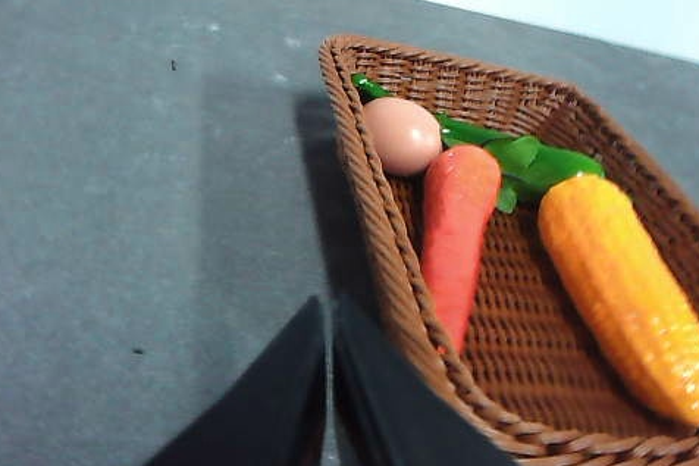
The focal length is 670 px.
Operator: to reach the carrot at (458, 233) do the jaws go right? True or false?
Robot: true
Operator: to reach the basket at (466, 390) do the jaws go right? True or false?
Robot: true
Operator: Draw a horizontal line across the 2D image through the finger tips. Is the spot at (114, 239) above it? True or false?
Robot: true
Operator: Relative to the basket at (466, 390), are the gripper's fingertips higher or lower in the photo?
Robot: higher
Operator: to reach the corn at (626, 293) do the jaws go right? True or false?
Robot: true
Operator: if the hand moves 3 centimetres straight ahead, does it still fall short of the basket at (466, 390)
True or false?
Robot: true
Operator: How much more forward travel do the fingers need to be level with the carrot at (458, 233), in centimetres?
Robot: 18.0
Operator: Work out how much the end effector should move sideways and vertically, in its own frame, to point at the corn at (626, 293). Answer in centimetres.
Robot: right: 13.4 / down: 9.6
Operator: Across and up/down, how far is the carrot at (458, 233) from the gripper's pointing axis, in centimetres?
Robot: right: 6.1 / down: 7.6
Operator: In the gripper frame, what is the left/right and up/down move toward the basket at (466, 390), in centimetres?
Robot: right: 4.1 / down: 7.0
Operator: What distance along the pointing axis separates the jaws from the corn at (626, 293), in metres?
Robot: 0.159
